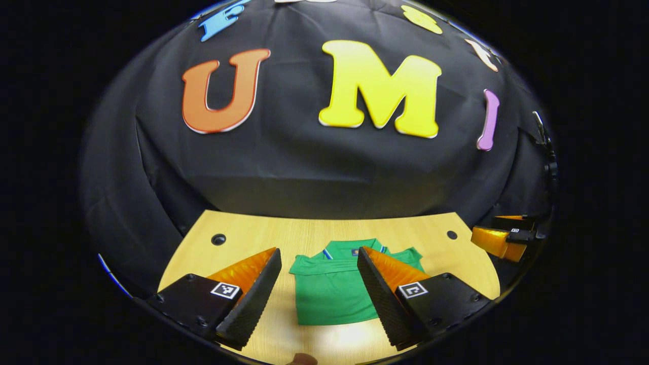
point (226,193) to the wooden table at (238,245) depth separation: 6 centimetres
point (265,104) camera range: 34 centimetres
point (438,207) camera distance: 55 centimetres
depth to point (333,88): 32 centimetres
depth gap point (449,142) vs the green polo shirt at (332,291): 9 centimetres
